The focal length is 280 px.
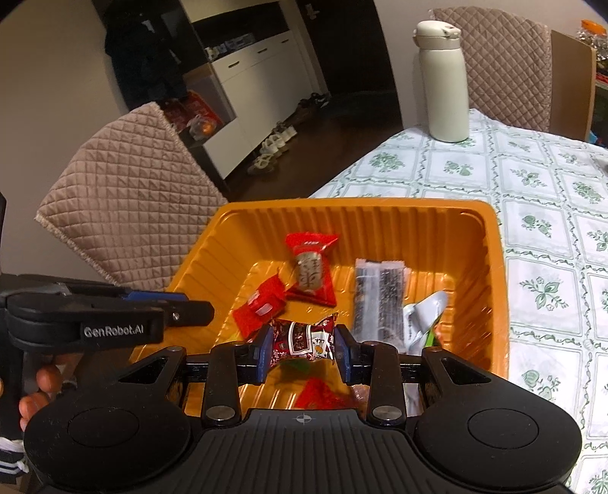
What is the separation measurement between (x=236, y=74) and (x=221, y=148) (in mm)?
612

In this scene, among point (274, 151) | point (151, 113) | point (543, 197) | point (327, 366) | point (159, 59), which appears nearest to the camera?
point (327, 366)

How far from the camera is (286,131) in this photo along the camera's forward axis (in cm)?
220.1

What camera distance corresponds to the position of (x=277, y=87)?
85.31 inches

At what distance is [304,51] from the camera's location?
2292 millimetres

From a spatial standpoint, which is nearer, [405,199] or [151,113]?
[405,199]

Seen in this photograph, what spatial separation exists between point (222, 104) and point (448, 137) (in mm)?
1867

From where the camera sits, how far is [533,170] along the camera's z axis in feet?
0.897

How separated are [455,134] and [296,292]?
1.089 ft

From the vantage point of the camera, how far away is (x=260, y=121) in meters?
2.109

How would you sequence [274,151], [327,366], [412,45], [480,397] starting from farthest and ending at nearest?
[274,151] → [412,45] → [327,366] → [480,397]

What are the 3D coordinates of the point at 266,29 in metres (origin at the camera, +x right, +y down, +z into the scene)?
(-0.343, -2.138, 1.935)

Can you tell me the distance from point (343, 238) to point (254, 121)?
214.4 cm

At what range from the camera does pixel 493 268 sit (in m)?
0.155

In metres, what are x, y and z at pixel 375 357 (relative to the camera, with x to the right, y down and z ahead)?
(0.023, 0.030, 0.086)

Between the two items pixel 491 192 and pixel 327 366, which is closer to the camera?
pixel 327 366

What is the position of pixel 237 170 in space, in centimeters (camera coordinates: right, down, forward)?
(-51.3, -72.2, 209.1)

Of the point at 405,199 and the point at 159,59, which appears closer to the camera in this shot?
the point at 405,199

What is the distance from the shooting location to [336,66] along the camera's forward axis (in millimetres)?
2423

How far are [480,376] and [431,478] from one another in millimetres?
42

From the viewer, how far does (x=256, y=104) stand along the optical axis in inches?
79.06

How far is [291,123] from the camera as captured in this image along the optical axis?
2.328 metres

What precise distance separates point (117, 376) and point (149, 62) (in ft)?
6.676
